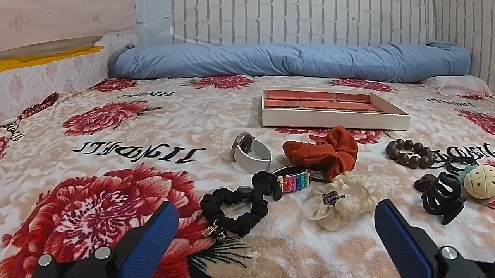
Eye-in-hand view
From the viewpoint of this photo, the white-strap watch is 14 in away.
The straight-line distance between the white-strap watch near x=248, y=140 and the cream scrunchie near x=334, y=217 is 7 in.
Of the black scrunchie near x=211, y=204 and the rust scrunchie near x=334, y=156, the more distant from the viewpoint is the rust scrunchie.
